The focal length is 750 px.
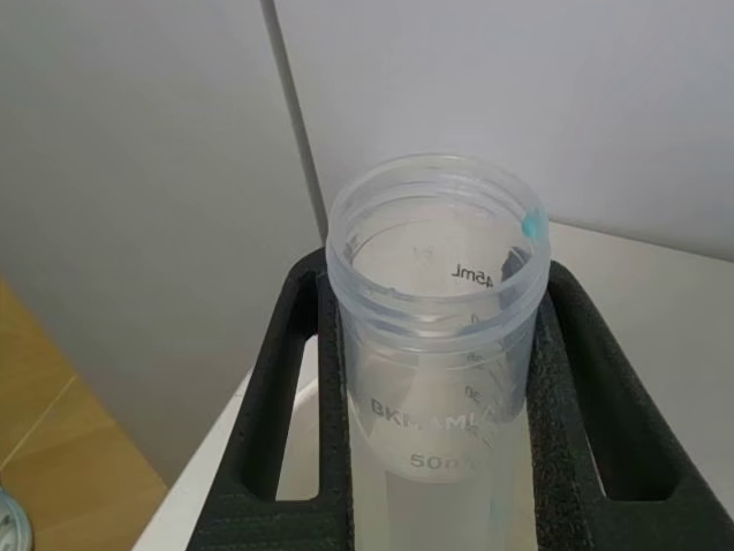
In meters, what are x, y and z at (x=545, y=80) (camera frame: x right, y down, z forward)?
(0.065, -0.071, 0.274)

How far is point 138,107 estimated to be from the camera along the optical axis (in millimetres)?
425

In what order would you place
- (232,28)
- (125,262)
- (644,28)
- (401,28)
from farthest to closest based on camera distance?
(125,262), (232,28), (401,28), (644,28)

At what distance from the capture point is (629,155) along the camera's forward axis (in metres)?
0.281

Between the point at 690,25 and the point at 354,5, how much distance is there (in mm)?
126

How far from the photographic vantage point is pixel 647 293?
0.964 ft

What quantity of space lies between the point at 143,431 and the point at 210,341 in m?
0.383

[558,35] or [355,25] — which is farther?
[355,25]

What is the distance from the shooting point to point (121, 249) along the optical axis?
57.4 centimetres

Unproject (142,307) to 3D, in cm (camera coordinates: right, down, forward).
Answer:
(-19.3, 2.8, 63.9)

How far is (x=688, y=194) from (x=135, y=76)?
0.945 ft

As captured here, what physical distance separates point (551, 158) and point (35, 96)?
340mm

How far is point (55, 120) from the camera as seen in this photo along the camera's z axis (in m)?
0.481

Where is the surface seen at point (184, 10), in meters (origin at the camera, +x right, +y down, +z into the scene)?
(-0.085, -0.123, 0.348)

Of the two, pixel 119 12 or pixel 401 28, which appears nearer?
pixel 401 28

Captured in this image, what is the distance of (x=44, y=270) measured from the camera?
687 millimetres

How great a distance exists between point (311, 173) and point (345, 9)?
0.116m

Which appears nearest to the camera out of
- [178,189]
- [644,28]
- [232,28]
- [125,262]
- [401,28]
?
[644,28]

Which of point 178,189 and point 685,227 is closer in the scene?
point 685,227

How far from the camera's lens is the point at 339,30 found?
309mm

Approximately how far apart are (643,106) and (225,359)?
45.5 cm

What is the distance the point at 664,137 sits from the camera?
0.269 meters

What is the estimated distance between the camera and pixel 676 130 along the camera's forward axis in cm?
26.4
